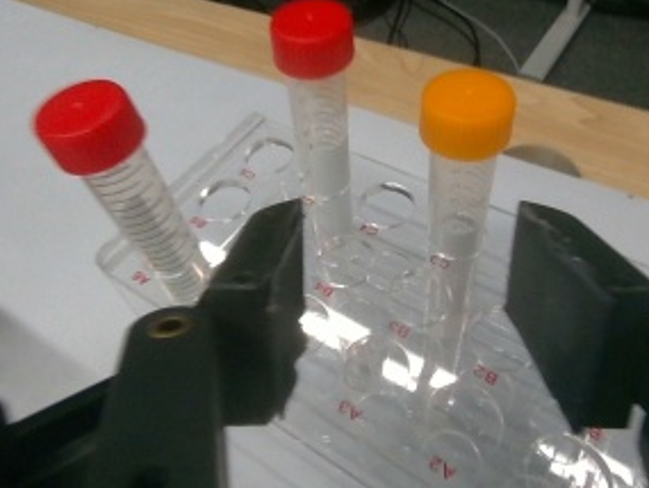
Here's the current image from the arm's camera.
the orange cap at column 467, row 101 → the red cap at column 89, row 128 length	8.0 centimeters
